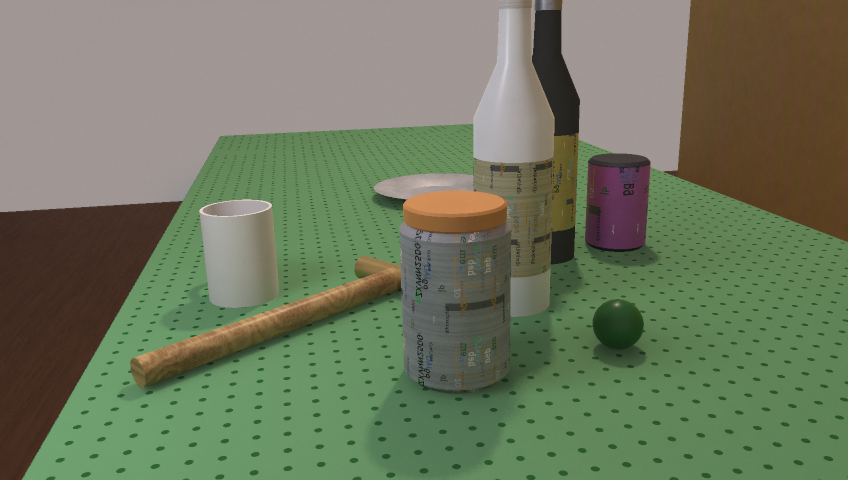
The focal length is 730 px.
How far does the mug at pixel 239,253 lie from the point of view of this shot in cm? 72.7 centimeters
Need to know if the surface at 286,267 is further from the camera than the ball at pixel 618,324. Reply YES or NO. YES
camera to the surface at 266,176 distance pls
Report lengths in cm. 139.5 centimeters
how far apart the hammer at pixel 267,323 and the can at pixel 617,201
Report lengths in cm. 44.8 centimeters
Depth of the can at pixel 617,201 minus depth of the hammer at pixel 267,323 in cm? 22.1 centimeters
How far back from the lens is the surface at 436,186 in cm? 125.6 centimeters
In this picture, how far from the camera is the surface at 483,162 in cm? 67.6 centimeters
